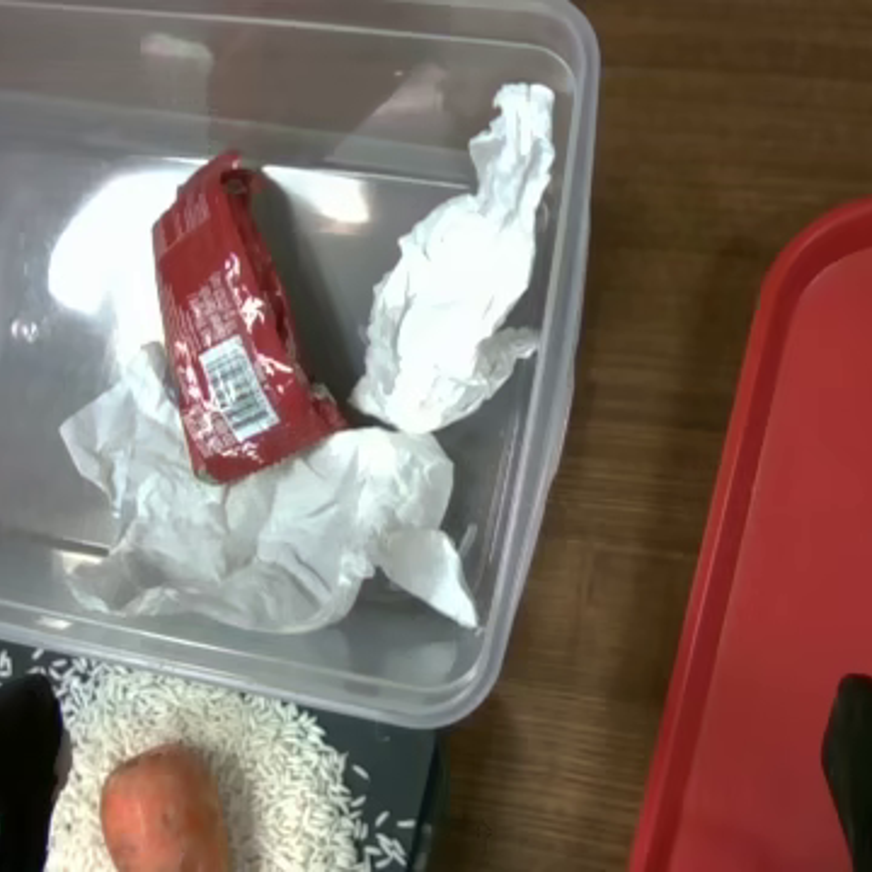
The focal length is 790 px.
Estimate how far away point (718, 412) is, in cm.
28.2
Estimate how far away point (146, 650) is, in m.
0.20
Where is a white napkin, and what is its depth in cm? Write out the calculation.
Location: (437, 354)
Opposite edges: (431, 429), (507, 86)
Apparent size = √((507 − 431)² + (429 − 86)²) = 351 px
Real size ≈ 10.8 cm
Depth = focal length × real size ÷ apparent size = 790 × 10.8 ÷ 351 = 24.3 cm
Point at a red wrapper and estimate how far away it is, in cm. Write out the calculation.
Location: (260, 415)
Opposite edges: (181, 186), (275, 462)
Apparent size = √((275 − 181)² + (462 − 186)²) = 292 px
Real size ≈ 10.6 cm
Depth = focal length × real size ÷ apparent size = 790 × 10.6 ÷ 292 = 28.7 cm
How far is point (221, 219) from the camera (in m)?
0.27
